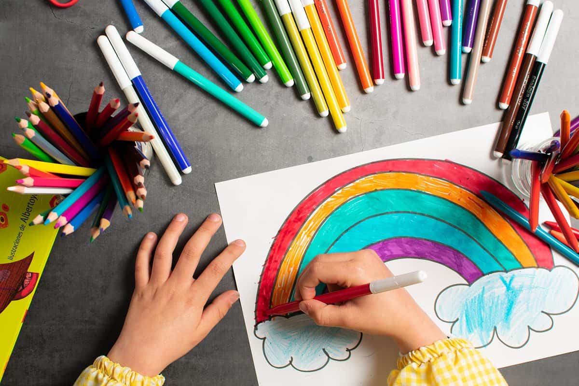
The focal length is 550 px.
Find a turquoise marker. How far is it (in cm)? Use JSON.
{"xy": [196, 78], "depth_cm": 50.3}
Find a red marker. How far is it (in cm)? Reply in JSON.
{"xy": [356, 292], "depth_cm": 43.2}
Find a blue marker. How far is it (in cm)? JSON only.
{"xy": [147, 99], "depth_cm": 49.5}
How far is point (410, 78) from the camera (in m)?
0.510
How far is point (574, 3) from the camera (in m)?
0.516
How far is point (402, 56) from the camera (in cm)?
51.0
